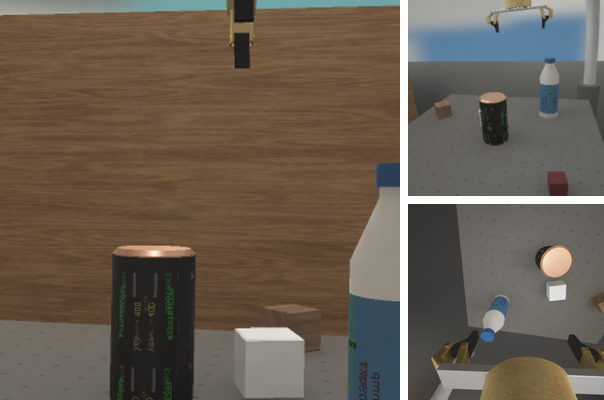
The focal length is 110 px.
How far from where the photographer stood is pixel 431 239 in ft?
3.32

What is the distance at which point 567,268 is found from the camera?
8.41 inches

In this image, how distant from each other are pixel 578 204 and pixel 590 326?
0.41 m

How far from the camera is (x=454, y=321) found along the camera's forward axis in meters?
1.40

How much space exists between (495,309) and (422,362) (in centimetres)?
227.7

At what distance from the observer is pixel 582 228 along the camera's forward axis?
10.74 inches

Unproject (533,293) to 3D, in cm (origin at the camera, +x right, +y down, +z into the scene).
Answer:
(10.2, -2.8, 37.7)

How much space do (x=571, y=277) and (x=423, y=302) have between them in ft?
5.01

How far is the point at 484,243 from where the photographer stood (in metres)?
0.33

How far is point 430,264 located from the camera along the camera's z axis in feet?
3.67

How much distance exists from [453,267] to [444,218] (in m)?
0.39

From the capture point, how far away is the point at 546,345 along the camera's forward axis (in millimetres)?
1368

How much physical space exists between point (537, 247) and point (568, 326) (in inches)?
12.74

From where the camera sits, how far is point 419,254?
108.6 centimetres

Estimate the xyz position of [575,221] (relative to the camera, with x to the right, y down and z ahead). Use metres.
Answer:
(0.185, -0.214, 0.270)

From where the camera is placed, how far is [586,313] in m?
0.38

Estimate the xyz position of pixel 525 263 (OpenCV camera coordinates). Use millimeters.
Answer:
(62, -121, 338)

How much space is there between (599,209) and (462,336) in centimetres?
164.9
